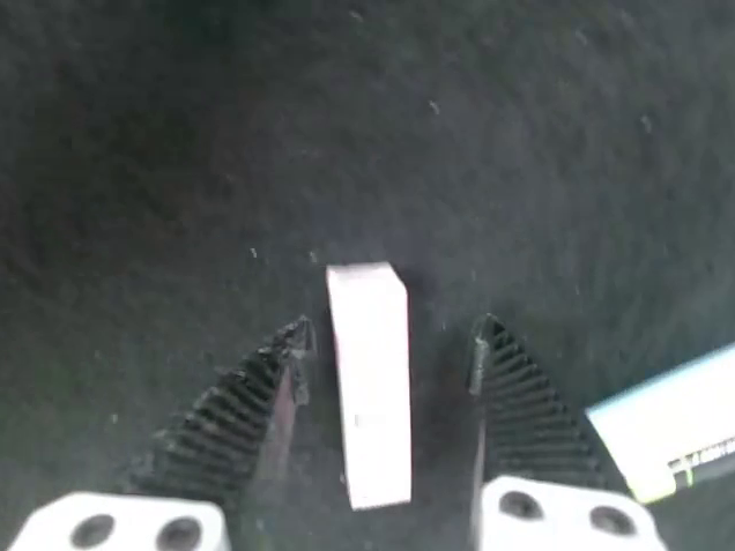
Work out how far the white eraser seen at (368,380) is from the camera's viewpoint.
11.8 centimeters.
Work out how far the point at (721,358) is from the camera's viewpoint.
14.0 centimeters.
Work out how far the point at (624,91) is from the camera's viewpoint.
12.1 centimeters.
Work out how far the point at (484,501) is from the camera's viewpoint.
7.7 centimeters.
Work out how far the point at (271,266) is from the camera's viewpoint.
12.9 centimeters.
